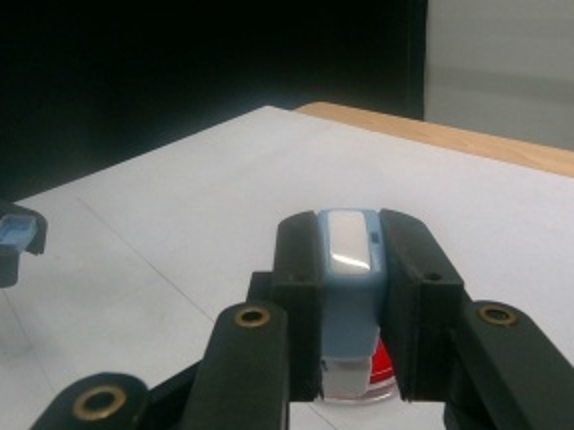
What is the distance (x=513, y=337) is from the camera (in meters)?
0.063

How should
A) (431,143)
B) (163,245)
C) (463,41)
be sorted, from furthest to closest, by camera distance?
(463,41), (431,143), (163,245)

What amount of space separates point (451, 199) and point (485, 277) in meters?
0.102

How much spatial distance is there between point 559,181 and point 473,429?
359mm

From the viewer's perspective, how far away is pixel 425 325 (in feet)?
0.237

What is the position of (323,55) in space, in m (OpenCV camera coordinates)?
(0.088, -0.386, 1.052)

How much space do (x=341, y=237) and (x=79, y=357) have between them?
0.238m

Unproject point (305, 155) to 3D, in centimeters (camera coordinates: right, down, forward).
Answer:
(2.0, -6.5, 47.4)

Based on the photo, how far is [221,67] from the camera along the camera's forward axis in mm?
806

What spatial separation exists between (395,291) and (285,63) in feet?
3.056

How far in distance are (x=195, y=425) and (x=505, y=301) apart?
0.810ft

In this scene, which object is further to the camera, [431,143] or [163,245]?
[431,143]

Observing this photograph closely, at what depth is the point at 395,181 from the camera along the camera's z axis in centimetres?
39.6

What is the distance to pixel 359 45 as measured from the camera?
3.852ft

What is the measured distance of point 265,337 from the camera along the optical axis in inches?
2.52

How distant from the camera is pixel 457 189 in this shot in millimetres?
368

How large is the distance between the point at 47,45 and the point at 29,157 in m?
0.148

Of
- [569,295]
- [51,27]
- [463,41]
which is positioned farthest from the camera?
[463,41]

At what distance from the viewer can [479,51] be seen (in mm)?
1503

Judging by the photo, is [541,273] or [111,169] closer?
[541,273]

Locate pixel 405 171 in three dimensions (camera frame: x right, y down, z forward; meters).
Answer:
(0.113, -0.042, 0.412)

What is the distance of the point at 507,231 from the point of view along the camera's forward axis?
309 millimetres

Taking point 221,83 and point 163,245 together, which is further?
point 221,83
